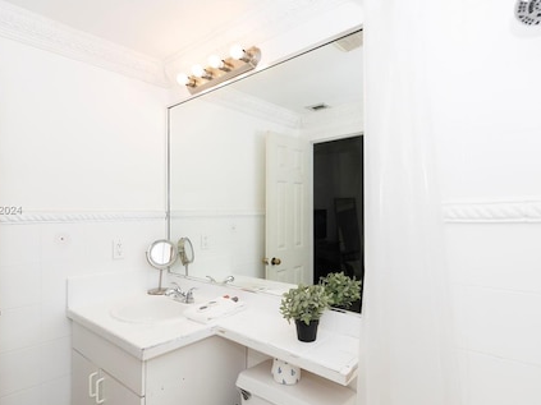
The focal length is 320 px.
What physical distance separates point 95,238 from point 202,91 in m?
0.98

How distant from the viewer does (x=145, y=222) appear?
1.90m

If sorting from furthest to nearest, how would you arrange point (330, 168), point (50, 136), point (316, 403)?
point (50, 136) → point (330, 168) → point (316, 403)

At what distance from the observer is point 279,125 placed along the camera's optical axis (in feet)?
5.10

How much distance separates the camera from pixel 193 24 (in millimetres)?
1603

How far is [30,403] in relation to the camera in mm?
1454

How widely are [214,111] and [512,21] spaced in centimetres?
137

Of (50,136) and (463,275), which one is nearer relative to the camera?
(463,275)

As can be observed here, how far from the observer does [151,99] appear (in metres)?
1.95

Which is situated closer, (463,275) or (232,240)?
(463,275)

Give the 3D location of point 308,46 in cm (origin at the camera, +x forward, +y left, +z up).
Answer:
(135, -16, 64)

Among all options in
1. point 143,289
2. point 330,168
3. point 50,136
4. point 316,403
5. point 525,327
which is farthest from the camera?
point 143,289

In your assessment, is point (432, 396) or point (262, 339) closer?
point (432, 396)

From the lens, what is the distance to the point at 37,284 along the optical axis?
1494 millimetres

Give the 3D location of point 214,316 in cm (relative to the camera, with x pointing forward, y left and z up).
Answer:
(140, 25, -50)

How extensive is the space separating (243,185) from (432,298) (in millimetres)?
1074

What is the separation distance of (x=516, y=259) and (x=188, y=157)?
1633 mm

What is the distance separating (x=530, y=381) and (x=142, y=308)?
1.60 m

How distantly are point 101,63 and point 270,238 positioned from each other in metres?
1.30

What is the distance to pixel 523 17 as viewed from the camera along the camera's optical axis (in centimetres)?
85

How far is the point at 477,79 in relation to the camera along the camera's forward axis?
94 centimetres

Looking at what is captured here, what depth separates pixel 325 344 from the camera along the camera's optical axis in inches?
44.6

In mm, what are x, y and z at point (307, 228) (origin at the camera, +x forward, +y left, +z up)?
(1380, -156, -111)
